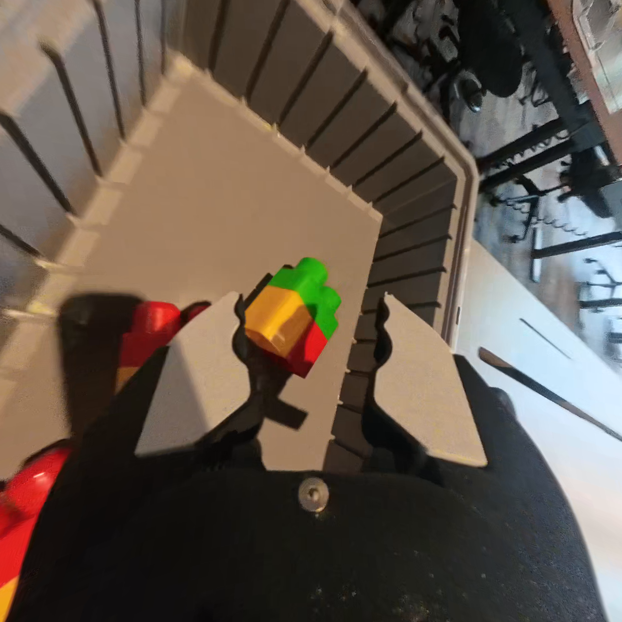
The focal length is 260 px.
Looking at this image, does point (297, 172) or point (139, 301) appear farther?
point (297, 172)

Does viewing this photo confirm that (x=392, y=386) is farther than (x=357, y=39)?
No

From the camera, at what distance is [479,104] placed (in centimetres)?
205.7

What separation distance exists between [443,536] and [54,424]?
0.207m

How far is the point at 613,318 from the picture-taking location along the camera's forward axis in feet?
11.024

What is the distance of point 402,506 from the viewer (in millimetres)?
49

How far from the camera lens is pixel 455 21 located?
4.820 ft

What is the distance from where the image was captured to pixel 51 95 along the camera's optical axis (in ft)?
0.337

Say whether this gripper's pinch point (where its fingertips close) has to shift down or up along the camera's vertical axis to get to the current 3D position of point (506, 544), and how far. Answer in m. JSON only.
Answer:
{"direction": "down", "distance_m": 0.048}

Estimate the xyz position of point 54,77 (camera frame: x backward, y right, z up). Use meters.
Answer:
(-0.100, -0.099, 0.090)

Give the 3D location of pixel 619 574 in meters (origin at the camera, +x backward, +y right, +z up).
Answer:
(-0.623, 0.736, -0.629)

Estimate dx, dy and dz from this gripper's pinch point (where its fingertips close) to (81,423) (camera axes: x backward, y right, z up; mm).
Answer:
(-15, -141, -77)

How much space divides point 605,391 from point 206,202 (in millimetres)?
1039

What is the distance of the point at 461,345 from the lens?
1.227ft

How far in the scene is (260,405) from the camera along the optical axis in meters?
0.218

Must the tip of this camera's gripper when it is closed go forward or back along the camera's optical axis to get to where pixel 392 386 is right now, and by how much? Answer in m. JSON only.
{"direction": "back", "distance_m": 0.067}

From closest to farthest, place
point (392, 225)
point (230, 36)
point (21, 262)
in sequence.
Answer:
point (21, 262) < point (230, 36) < point (392, 225)

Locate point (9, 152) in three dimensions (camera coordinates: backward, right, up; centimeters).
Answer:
(-9.7, -11.1, 5.9)

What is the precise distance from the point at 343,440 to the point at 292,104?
0.968 feet

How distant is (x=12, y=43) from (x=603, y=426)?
42.93 inches

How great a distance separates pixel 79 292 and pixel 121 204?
2.56 inches

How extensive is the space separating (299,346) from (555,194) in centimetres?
385.7

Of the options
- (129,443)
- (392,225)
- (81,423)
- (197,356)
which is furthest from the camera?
(392,225)

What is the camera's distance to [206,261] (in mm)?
206

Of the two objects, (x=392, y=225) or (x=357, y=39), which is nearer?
(x=357, y=39)

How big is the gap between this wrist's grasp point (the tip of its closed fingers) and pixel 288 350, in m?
0.047

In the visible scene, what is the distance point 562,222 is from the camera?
2745 mm
